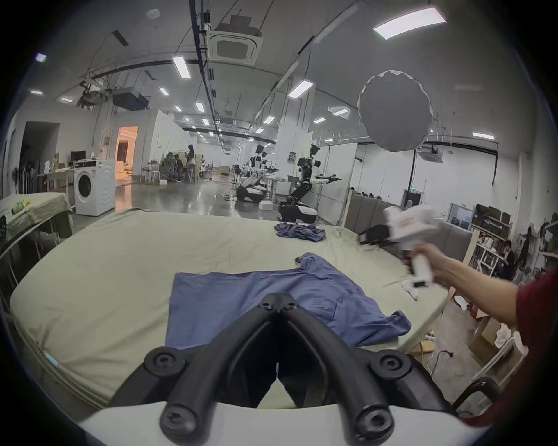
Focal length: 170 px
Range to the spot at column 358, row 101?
Somewhere near 131 cm.

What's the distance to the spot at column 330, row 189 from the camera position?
Estimated at 350 cm.

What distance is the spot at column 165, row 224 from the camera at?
I'd say 80 cm.

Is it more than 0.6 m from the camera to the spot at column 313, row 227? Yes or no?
Yes

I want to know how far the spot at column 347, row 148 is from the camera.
It's 296 cm away.

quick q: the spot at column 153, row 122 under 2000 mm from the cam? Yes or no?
No

